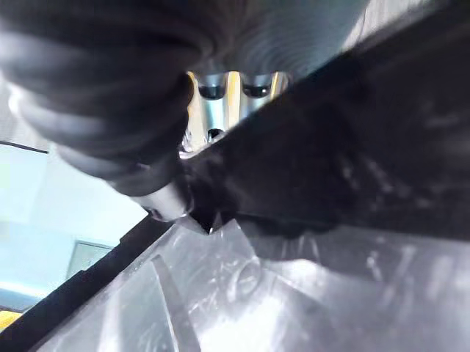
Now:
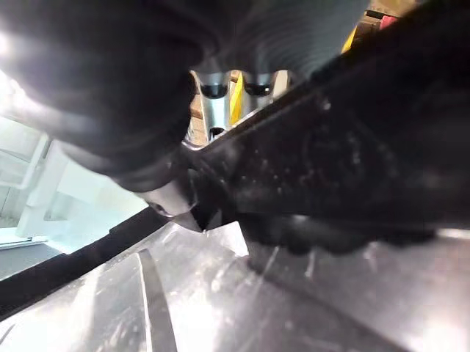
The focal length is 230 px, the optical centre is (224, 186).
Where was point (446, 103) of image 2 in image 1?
on the gripper
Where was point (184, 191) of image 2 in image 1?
on the gripper
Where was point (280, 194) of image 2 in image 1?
on the gripper
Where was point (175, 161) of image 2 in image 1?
on the gripper
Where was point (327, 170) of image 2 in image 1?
moved
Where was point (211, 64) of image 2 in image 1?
on the gripper
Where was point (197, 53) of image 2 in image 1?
on the gripper
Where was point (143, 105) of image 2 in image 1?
on the gripper
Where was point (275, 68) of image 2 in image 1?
on the gripper
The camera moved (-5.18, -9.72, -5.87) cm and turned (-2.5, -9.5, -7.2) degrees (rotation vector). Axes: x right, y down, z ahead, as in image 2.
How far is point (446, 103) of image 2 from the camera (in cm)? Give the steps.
In image 1: it moves with the camera, so can't triangulate
Estimated depth ≈ 5.0 cm
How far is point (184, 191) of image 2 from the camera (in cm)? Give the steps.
In image 1: it moves with the camera, so can't triangulate
Estimated depth ≈ 10.7 cm
